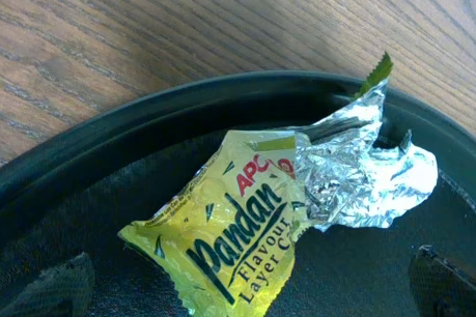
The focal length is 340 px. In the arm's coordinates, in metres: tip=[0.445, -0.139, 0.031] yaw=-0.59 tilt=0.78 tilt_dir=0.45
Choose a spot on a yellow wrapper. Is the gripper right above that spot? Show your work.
Yellow wrapper: pixel (234, 231)
Where the gripper would land: (242, 264)
Offset right in the picture: about -0.002 m
Offset up in the picture: about 0.010 m
Picture right, in the arm's axes = (cos(yaw), sin(yaw)) = (cos(-0.59), sin(-0.59)) = (0.831, -0.556)
Picture up, in the arm's axes = (-sin(yaw), cos(yaw)) = (0.556, 0.831)
Move = offset right * picture right + offset up * picture up = -0.002 * (0.831, -0.556) + 0.010 * (0.556, 0.831) = (0.004, 0.009) m
Target = tip + move = (0.445, -0.139) + (0.004, 0.009) = (0.449, -0.130) m
Length of the move = sqrt(0.004^2 + 0.009^2) = 0.010 m
Lined up (within 0.02 m)? 0.010 < 0.02, so yes
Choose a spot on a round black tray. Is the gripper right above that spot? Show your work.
Round black tray: pixel (12, 199)
Where the gripper would land: (242, 264)
Offset right in the picture: about -0.061 m
Offset up in the picture: about 0.017 m
Picture right, in the arm's axes = (cos(yaw), sin(yaw)) = (cos(-0.59), sin(-0.59)) = (0.831, -0.556)
Picture up, in the arm's axes = (-sin(yaw), cos(yaw)) = (0.556, 0.831)
Move = offset right * picture right + offset up * picture up = -0.061 * (0.831, -0.556) + 0.017 * (0.556, 0.831) = (-0.041, 0.048) m
Target = tip + move = (0.445, -0.139) + (-0.041, 0.048) = (0.404, -0.091) m
Length of the move = sqrt((-0.041)^2 + 0.048^2) = 0.063 m
Lined up (within 0.02 m)? 0.063 >= 0.02, so no
